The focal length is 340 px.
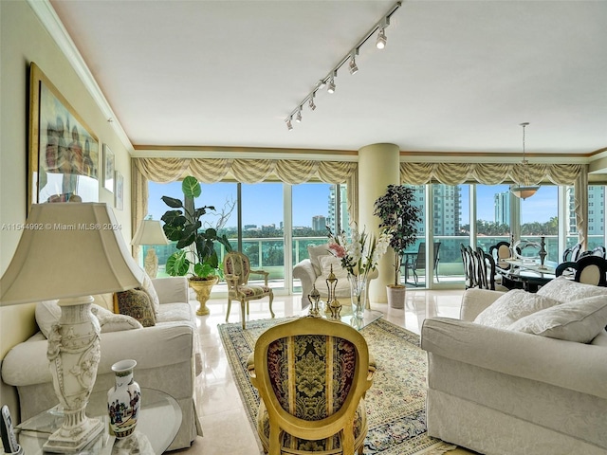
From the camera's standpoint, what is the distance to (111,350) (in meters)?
1.68

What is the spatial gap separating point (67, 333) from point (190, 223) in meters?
4.36

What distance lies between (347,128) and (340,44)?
2204 millimetres

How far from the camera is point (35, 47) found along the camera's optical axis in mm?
1892

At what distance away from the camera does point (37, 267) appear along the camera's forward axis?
40.9 inches

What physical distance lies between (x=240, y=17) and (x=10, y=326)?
214 cm

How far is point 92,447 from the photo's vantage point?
1.15 meters

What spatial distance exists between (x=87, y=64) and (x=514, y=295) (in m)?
3.65

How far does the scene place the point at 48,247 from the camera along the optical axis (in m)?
1.05

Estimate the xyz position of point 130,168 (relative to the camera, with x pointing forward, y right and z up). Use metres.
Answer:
(5.32, -2.75, 0.94)

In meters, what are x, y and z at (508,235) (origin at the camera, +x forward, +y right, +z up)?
(6.79, 4.16, -0.16)

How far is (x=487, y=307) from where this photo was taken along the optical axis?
8.31 ft

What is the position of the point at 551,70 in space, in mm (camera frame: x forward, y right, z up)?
(2926, 2166, 1371)

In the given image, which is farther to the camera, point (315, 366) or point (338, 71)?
point (338, 71)

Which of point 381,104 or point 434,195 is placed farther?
point 434,195

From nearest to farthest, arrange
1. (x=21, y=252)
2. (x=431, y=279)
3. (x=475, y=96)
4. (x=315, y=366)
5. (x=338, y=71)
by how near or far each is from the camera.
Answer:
(x=21, y=252), (x=315, y=366), (x=338, y=71), (x=475, y=96), (x=431, y=279)

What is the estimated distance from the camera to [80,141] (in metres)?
2.53

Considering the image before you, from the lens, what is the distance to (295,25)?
2215 mm

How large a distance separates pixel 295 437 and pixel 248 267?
3.62m

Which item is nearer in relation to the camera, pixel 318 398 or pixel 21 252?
pixel 21 252

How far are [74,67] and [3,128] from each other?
126 centimetres

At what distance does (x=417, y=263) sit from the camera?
262 inches

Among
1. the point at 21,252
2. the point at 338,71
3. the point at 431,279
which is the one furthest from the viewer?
the point at 431,279
